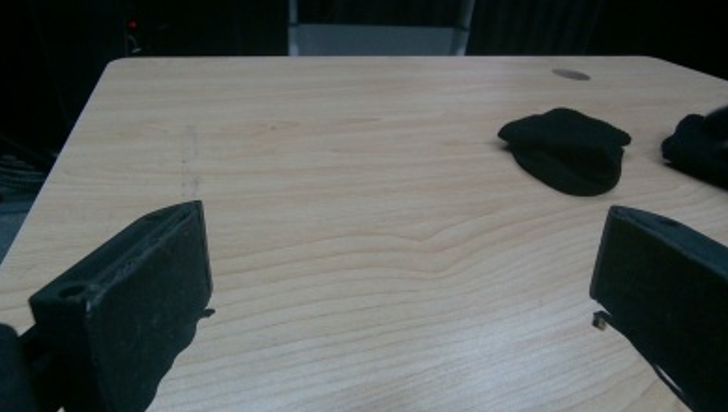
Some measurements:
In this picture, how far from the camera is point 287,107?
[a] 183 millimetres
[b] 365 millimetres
[b]

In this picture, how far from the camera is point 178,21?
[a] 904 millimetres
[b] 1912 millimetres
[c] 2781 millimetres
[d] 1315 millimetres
[d]

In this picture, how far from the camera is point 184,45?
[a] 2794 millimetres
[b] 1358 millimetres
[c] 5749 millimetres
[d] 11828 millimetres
[b]

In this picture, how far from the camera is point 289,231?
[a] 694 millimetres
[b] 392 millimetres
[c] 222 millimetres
[c]

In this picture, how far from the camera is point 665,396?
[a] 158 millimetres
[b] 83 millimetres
[a]

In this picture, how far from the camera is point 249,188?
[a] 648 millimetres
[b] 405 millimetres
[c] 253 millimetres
[c]

